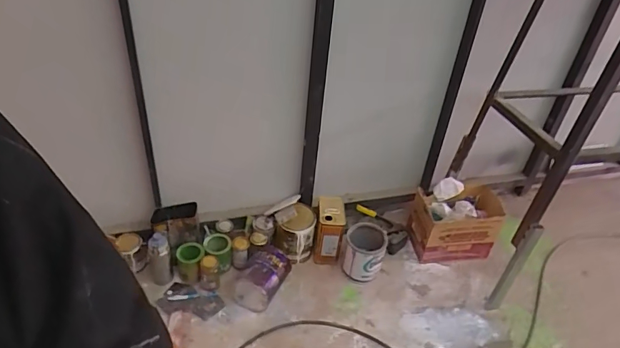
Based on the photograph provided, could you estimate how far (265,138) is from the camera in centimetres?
131.8

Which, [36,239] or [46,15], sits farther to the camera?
[46,15]

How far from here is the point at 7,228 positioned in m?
0.209

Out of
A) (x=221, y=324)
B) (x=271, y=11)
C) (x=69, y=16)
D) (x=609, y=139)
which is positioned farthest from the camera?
(x=609, y=139)

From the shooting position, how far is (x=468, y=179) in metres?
2.278

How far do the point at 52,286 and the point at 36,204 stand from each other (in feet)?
0.133

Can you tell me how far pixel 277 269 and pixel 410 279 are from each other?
0.581 meters

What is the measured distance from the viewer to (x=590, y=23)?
5.738 ft

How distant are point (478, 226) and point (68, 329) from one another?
1.850 meters

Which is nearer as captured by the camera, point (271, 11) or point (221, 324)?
point (271, 11)

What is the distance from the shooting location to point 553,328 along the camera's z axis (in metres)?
1.772

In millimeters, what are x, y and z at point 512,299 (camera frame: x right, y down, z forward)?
(859, 535, 1955)

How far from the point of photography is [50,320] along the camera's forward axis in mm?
222

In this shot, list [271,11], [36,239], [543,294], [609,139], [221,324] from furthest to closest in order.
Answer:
1. [609,139]
2. [543,294]
3. [221,324]
4. [271,11]
5. [36,239]

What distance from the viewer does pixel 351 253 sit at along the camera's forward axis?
187.7cm

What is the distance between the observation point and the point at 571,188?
7.523 ft

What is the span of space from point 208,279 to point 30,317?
1.651 m

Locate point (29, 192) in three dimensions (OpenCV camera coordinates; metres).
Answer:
(-0.130, 0.009, 0.214)

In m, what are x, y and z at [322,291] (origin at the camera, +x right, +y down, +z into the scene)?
(0.051, 0.476, 1.868)

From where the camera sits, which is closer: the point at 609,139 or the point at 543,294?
the point at 543,294

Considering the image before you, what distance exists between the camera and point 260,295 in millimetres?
1746

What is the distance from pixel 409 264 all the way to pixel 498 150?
0.703 m

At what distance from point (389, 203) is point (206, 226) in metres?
0.849
